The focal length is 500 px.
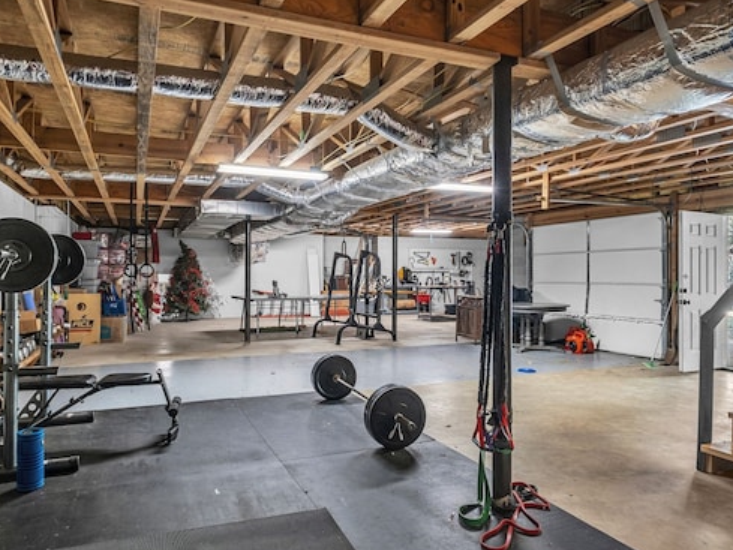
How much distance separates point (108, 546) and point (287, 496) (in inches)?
37.2

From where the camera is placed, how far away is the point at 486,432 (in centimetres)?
264

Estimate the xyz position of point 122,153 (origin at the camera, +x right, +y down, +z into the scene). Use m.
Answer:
(-2.51, -1.25, 4.94)

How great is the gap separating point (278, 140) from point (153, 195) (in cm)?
317

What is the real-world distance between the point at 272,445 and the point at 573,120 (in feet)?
9.72

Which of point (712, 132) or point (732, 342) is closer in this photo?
point (712, 132)

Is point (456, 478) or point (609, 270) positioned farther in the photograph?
point (609, 270)

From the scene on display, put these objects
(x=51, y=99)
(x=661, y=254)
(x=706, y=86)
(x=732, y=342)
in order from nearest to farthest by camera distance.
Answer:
(x=706, y=86), (x=51, y=99), (x=661, y=254), (x=732, y=342)

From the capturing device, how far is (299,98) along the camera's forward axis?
3.18 meters

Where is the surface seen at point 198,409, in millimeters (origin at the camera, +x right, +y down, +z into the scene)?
(-1560, 1249, 4503)

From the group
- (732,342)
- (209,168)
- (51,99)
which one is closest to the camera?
(51,99)

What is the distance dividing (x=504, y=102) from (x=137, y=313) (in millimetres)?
9691

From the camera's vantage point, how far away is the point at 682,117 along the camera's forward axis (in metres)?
4.25

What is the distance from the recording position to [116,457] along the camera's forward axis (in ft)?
10.9

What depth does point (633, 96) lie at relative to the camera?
8.49ft

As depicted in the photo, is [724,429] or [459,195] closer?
[724,429]

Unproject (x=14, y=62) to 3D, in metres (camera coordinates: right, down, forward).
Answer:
(-2.03, -1.22, 2.73)

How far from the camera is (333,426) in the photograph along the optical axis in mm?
4143

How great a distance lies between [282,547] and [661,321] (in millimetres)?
7491

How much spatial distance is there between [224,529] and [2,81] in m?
3.42

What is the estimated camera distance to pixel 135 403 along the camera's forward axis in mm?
4722

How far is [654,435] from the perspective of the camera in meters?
4.16

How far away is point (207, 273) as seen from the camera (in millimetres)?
13240
